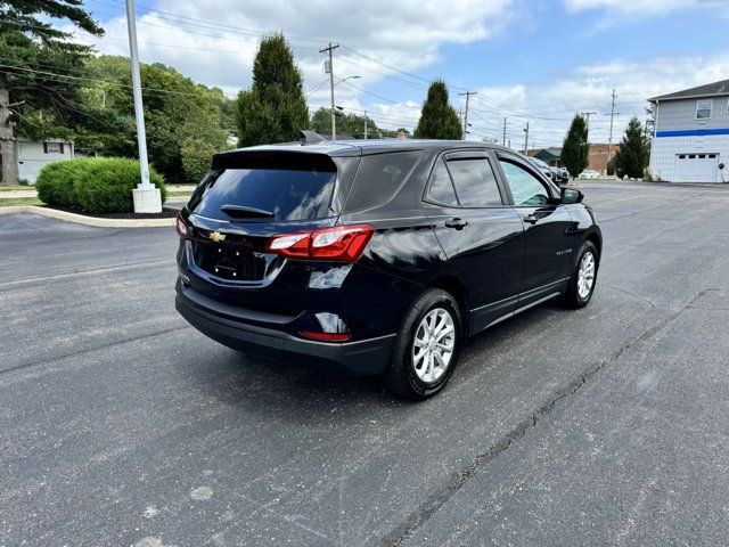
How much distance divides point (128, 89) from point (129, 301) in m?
49.7

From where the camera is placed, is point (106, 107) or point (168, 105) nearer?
point (106, 107)

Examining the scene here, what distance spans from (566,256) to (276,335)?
3320 mm

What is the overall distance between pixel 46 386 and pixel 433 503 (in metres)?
2.93

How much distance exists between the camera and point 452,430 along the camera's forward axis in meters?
3.14

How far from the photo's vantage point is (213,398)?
140 inches

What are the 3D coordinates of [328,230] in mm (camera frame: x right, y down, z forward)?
(-204, -243, 2932)

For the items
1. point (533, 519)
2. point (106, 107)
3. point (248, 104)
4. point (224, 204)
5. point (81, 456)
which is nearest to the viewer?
point (533, 519)

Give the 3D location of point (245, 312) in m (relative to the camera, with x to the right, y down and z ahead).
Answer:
(-0.74, 0.25, 3.23)

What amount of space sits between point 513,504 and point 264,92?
17.9 meters

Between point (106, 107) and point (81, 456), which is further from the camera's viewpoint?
point (106, 107)

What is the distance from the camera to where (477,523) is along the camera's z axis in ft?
7.66

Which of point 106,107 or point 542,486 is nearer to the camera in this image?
point 542,486

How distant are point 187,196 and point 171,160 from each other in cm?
1956

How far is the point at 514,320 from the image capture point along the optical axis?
207 inches

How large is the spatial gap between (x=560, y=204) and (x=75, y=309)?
527cm

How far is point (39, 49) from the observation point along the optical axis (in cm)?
2900

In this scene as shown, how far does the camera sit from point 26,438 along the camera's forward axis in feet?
10.0

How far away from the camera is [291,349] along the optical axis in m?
3.04

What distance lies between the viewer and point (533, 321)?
5.23m

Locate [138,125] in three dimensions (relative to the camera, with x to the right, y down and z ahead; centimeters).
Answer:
(-633, -413, 1445)

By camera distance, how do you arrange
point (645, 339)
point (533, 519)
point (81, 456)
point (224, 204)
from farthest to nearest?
point (645, 339) → point (224, 204) → point (81, 456) → point (533, 519)

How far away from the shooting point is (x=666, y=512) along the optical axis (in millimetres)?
2402
